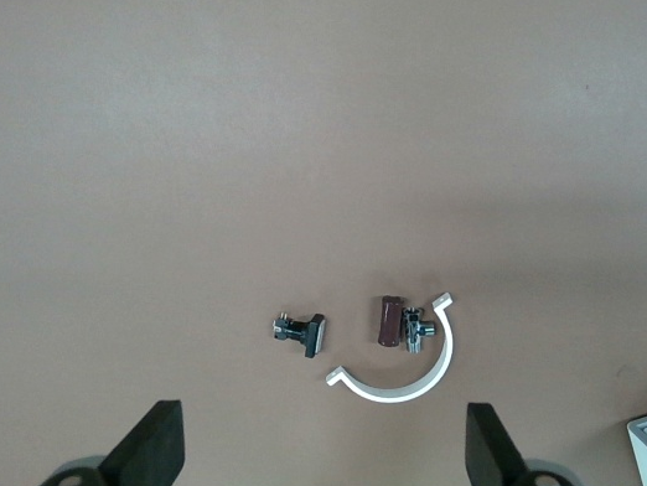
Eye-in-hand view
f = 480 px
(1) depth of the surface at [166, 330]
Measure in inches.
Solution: 25.8 in
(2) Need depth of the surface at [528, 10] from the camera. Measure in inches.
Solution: 21.6 in
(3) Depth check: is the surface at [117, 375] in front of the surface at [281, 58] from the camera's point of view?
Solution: no
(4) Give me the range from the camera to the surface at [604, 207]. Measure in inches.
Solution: 23.2 in
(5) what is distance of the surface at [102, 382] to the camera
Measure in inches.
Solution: 26.6 in
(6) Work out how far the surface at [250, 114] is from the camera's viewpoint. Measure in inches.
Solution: 23.3 in
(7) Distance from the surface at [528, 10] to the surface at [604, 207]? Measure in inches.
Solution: 10.2 in
